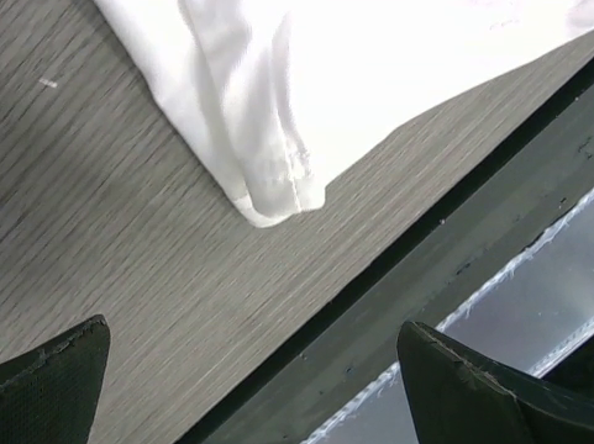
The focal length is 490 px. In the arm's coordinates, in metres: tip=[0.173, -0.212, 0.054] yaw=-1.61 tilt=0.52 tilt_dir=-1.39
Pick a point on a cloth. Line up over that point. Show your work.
Cloth: at (282, 70)
Where the gripper would land: (197, 240)
Offset right in the image ≈ 0.020 m
Offset up in the image ≈ 0.066 m
Image right, in the arm's axes = (cos(yaw), sin(yaw)) = (cos(-1.61), sin(-1.61)) = (-0.039, -0.999)
Image up, in the arm's axes = (-sin(yaw), cos(yaw)) = (0.999, -0.039)
Move = offset right · image right + offset up · image up = 0.020 · (-0.039, -0.999) + 0.066 · (0.999, -0.039) = (0.065, -0.023) m
New position = tip + move = (0.173, -0.212) + (0.065, -0.023) = (0.238, -0.235) m
Length of the move = √(0.065² + (-0.023)²) = 0.069 m
Lined up before the move (within 0.02 m)? 0.069 ≥ 0.02, so no
